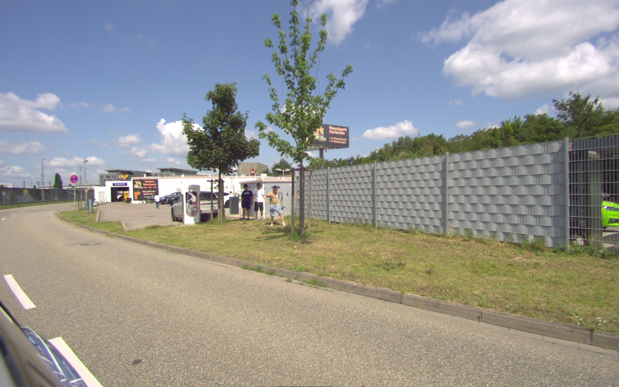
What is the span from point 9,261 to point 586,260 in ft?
40.0

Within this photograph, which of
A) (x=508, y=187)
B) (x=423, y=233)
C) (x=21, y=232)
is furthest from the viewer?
(x=21, y=232)

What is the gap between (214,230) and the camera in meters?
11.9

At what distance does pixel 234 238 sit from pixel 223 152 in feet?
12.9

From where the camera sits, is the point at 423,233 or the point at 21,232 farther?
the point at 21,232

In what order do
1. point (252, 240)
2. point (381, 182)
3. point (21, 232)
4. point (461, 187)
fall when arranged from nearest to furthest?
point (461, 187) → point (252, 240) → point (381, 182) → point (21, 232)

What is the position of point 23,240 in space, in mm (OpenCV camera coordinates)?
(-10669, 1779, 12203)

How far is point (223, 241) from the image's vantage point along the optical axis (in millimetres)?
9667

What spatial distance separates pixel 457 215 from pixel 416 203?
1273mm

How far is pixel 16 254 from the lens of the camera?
892cm

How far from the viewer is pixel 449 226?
8.21 meters

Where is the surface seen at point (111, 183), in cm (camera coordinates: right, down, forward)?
(-4239, -187, 7053)

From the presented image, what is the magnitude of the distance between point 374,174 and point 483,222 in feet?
12.2

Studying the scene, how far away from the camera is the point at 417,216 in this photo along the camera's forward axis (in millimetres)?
8984

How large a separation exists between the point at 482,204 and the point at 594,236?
2014 mm

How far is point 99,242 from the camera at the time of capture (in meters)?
11.3

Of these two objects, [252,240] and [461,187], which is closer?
[461,187]

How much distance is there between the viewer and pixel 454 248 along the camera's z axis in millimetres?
6978

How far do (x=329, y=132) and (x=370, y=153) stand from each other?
188 ft

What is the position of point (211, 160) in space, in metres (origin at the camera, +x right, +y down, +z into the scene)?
(-3.55, -1.16, 12.20)

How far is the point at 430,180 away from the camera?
28.2 feet

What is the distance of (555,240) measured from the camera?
6205 millimetres
